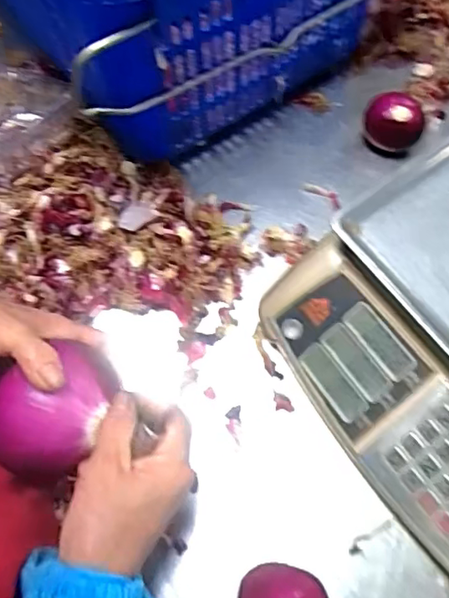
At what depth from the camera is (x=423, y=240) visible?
524 millimetres

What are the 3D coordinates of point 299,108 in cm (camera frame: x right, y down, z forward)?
(10.0, -25.3, 71.5)

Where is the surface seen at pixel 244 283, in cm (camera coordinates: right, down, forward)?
(2.4, -2.1, 63.7)

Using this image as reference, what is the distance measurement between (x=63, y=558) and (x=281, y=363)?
11.62 inches

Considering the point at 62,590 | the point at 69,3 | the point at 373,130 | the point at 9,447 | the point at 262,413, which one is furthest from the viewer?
the point at 373,130

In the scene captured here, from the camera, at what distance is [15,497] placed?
40.6cm

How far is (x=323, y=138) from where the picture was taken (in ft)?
2.30

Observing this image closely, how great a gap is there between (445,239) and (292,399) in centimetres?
21.8

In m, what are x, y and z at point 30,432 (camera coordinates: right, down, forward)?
(-0.123, 0.081, 0.397)

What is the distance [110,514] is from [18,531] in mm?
70

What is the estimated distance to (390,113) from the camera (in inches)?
24.52

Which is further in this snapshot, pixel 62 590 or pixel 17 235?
pixel 17 235

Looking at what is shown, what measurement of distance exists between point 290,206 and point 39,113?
1.113 feet

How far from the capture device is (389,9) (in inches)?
29.32

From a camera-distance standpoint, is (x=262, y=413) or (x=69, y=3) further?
(x=262, y=413)

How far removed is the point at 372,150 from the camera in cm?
68.7

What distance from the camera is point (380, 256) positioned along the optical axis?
20.32 inches

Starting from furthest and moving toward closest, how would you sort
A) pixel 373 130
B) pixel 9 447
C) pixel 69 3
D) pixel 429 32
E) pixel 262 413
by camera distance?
pixel 429 32, pixel 373 130, pixel 262 413, pixel 69 3, pixel 9 447

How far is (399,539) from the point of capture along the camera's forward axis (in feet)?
1.75

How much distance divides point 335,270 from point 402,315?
7.8cm

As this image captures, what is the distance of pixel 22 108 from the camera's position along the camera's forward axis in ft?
2.38

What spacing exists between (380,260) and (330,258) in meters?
0.06

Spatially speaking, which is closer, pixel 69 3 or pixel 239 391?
pixel 69 3
